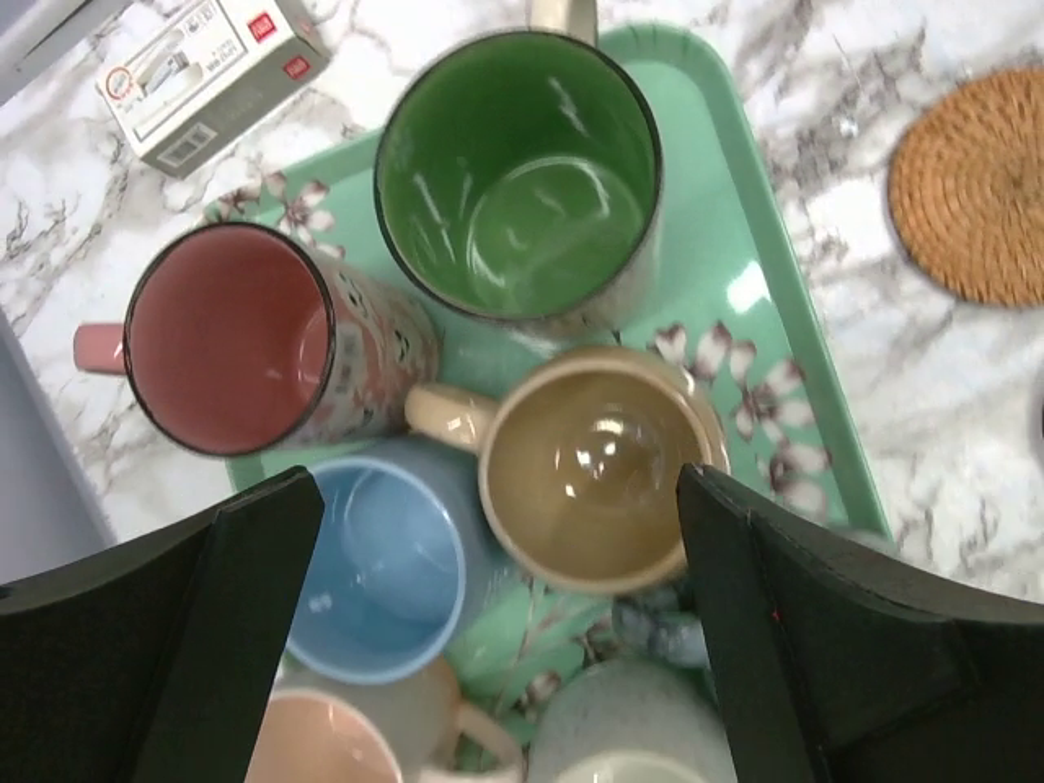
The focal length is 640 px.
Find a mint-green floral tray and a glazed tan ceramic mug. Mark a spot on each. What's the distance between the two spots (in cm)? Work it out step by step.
Mint-green floral tray: pixel (729, 317), depth ≈ 30.9 cm
Glazed tan ceramic mug: pixel (584, 447), depth ≈ 30.7 cm
Gap across the image ≈ 9.5 cm
Depth gap = 30.9 - 30.7 = 0.2 cm
Total distance = √(gap across the image² + depth gap²) = √(9.5² + 0.2²) = 9.5 cm
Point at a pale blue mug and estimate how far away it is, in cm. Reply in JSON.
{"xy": [408, 566], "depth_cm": 33.0}
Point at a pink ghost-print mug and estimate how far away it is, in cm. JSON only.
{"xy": [255, 343], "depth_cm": 28.9}
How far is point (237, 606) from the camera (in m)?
0.11
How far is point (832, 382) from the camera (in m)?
0.29
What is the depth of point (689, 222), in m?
0.31
